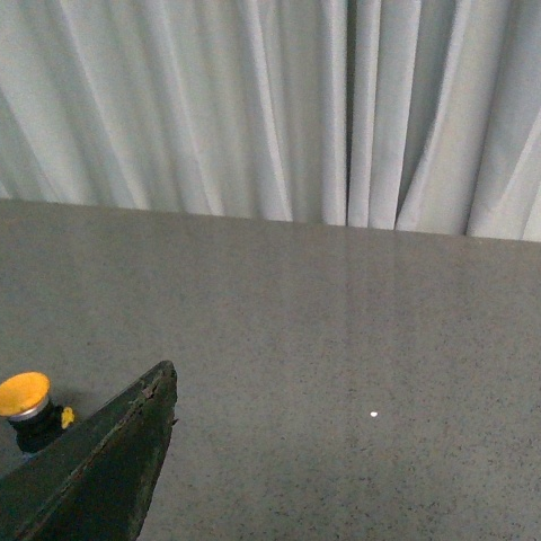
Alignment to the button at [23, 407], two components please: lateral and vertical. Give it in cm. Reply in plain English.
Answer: About 22.0 cm to the left and 16.5 cm down.
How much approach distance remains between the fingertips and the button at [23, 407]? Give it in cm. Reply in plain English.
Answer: That'd be 14.6 cm.
